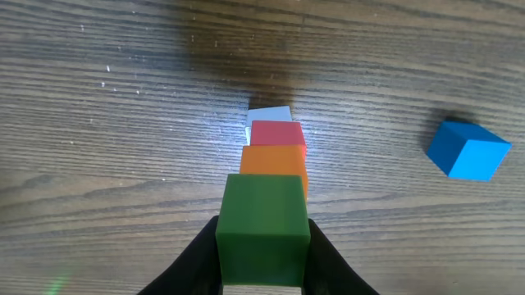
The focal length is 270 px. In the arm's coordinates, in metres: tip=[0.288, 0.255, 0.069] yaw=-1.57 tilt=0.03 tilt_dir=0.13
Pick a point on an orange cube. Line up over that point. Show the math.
Orange cube: at (275, 160)
Going straight down, the gripper lands at: (262, 232)
Error right in the picture ≈ 0.005 m
Error up in the picture ≈ 0.018 m
Picture right, in the arm's axes = (cos(yaw), sin(yaw)) = (cos(-1.57), sin(-1.57)) = (0.001, -1.000)
Picture up, in the arm's axes = (-sin(yaw), cos(yaw)) = (1.000, 0.001)
Move = error right · picture right + error up · picture up = 0.005 · (0.001, -1.000) + 0.018 · (1.000, 0.001) = (0.018, -0.005) m
Target = tip + move = (0.288, 0.255) + (0.018, -0.005) = (0.306, 0.250) m
Length of the move = √(0.018² + (-0.005)²) = 0.019 m
Lined up before moving (within 0.02 m)? 0.019 < 0.02, so yes
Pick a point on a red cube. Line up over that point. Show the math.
Red cube: at (276, 132)
Going straight down, the gripper lands at: (262, 232)
Error right in the picture ≈ 0.006 m
Error up in the picture ≈ 0.021 m
Picture right, in the arm's axes = (cos(yaw), sin(yaw)) = (cos(-1.57), sin(-1.57)) = (0.001, -1.000)
Picture up, in the arm's axes = (-sin(yaw), cos(yaw)) = (1.000, 0.001)
Move = error right · picture right + error up · picture up = 0.006 · (0.001, -1.000) + 0.021 · (1.000, 0.001) = (0.021, -0.006) m
Target = tip + move = (0.288, 0.255) + (0.021, -0.006) = (0.309, 0.249) m
Length of the move = √(0.021² + (-0.006)²) = 0.022 m
Lined up before moving (within 0.02 m)? 0.022 ≥ 0.02, so no
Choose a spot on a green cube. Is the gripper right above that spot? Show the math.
Green cube: at (262, 221)
Going straight down, the gripper lands at: (262, 232)
Error right in the picture ≈ 0.000 m
Error up in the picture ≈ 0.017 m
Picture right, in the arm's axes = (cos(yaw), sin(yaw)) = (cos(-1.57), sin(-1.57)) = (0.001, -1.000)
Picture up, in the arm's axes = (-sin(yaw), cos(yaw)) = (1.000, 0.001)
Move = error right · picture right + error up · picture up = 0.000 · (0.001, -1.000) + 0.017 · (1.000, 0.001) = (0.017, 0.000) m
Target = tip + move = (0.288, 0.255) + (0.017, 0.000) = (0.305, 0.255) m
Length of the move = √(0.017² + 0.000²) = 0.017 m
Lined up (within 0.02 m)? 0.017 < 0.02, so yes
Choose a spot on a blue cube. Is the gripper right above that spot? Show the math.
Blue cube: at (467, 149)
Going straight down, the gripper lands at: (262, 232)
Error right in the picture ≈ 0.115 m
Error up in the picture ≈ 0.007 m
Picture right, in the arm's axes = (cos(yaw), sin(yaw)) = (cos(-1.57), sin(-1.57)) = (0.001, -1.000)
Picture up, in the arm's axes = (-sin(yaw), cos(yaw)) = (1.000, 0.001)
Move = error right · picture right + error up · picture up = 0.115 · (0.001, -1.000) + 0.007 · (1.000, 0.001) = (0.007, -0.115) m
Target = tip + move = (0.288, 0.255) + (0.007, -0.115) = (0.295, 0.140) m
Length of the move = √(0.007² + (-0.115)²) = 0.115 m
Lined up (within 0.02 m)? 0.115 ≥ 0.02, so no
